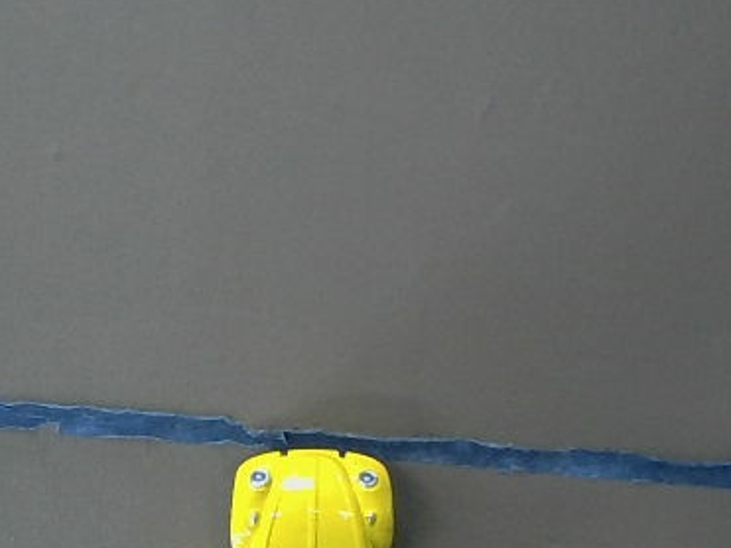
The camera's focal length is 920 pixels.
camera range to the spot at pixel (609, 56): 10.7 inches
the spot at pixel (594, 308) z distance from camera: 11.1 inches
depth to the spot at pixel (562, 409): 11.3 inches
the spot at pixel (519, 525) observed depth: 11.5 inches
